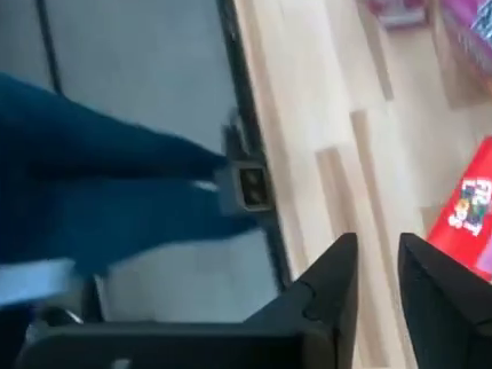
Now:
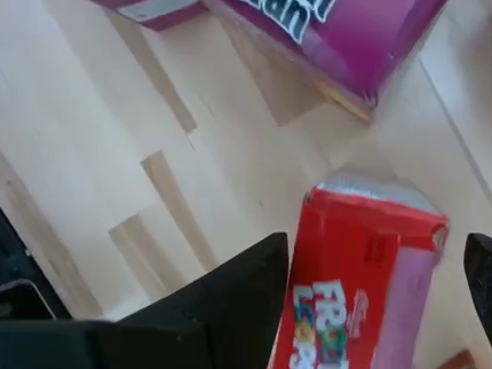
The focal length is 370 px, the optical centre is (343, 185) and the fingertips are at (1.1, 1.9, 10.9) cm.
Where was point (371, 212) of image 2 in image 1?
out of view
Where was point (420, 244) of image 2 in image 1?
out of view
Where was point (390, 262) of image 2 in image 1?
out of view
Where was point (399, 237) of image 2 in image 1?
out of view
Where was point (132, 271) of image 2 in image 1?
[321, 182]
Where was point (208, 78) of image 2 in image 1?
[412, 69]
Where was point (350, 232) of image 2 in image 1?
out of view
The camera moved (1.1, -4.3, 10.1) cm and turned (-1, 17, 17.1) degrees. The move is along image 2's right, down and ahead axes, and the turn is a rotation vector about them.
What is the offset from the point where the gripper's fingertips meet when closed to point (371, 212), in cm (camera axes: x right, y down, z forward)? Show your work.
Match in image 1: out of view, so can't triangulate
Estimated depth ~ 9.6 cm
Right of the camera = (x - centre x) * depth / focal length = (371 - 343) * 9.6 / 370 = 0.7 cm
Down from the camera = (y - centre y) * depth / focal length = (212 - 185) * 9.6 / 370 = 0.7 cm
From the fingertips = (right, down, depth) - fingertips = (0.7, 0.7, 9.6) - (1.1, 1.9, 10.9) = (-0.4, -1.2, -1.3) cm
Is that point where the fingertips would close? maybe
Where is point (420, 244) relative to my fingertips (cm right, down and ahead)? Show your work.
Match in image 1: out of view, so can't triangulate
Estimated depth ~ 9.6 cm
Right of the camera = (x - centre x) * depth / focal length = (420 - 343) * 9.6 / 370 = 2.0 cm
Down from the camera = (y - centre y) * depth / focal length = (244 - 185) * 9.6 / 370 = 1.5 cm
From the fingertips = (right, down, depth) - fingertips = (2.0, 1.5, 9.6) - (1.1, 1.9, 10.9) = (0.9, -0.4, -1.3) cm
Is that point where the fingertips would close? yes
